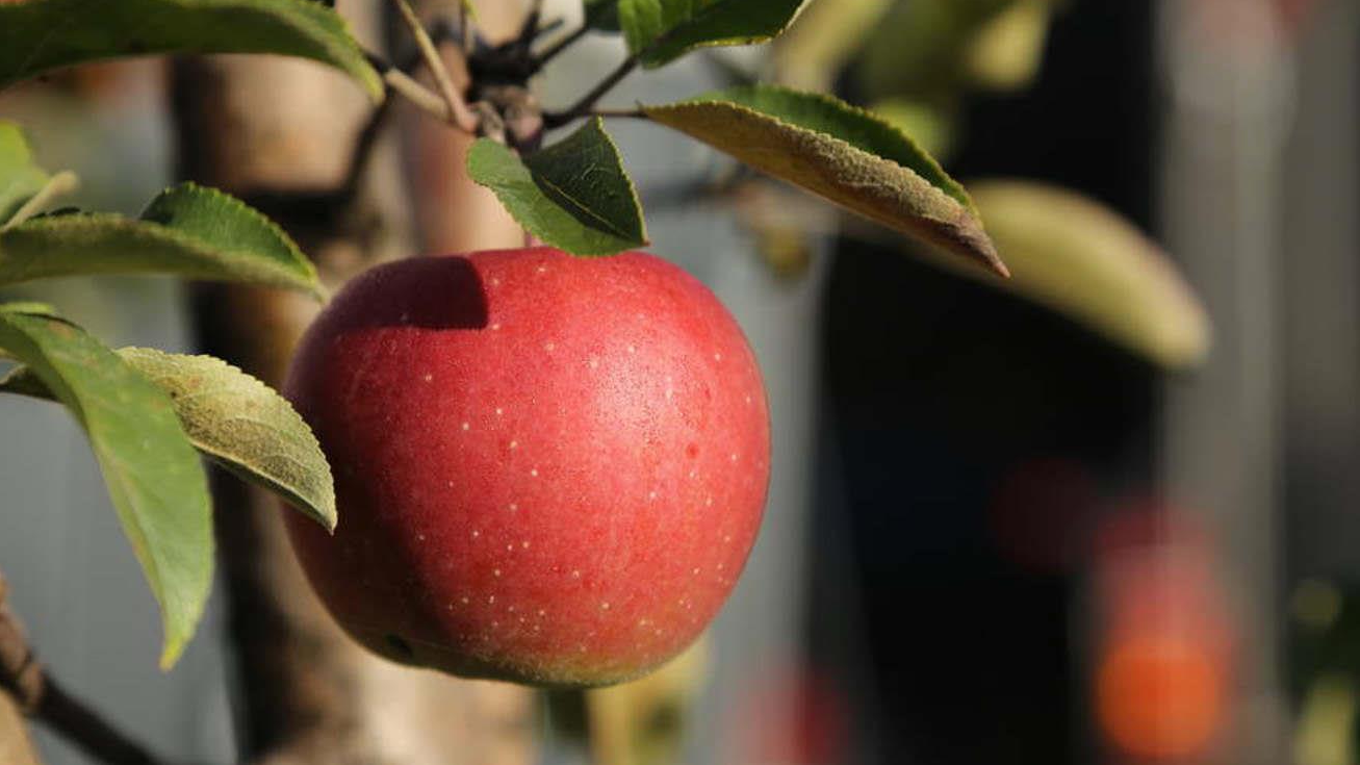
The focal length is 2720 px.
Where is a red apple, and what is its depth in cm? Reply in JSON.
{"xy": [533, 464], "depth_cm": 46.2}
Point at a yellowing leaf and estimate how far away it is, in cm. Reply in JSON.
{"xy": [836, 161], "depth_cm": 42.2}
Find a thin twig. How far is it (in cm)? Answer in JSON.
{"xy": [39, 684], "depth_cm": 51.5}
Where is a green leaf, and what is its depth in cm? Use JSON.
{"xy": [127, 33], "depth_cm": 40.6}
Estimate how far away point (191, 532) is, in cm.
38.5
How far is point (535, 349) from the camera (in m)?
0.466
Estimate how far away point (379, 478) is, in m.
0.465
